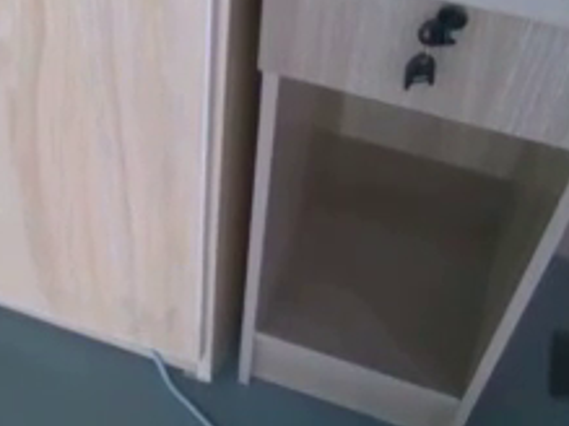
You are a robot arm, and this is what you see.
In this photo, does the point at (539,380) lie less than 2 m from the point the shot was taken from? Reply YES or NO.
YES
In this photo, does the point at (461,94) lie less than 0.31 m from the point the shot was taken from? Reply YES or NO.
NO
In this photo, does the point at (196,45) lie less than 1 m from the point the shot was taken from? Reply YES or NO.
YES
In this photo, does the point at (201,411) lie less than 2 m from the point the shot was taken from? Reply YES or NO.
YES
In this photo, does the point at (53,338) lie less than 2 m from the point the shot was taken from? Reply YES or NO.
YES
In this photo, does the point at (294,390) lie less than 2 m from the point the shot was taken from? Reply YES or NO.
YES
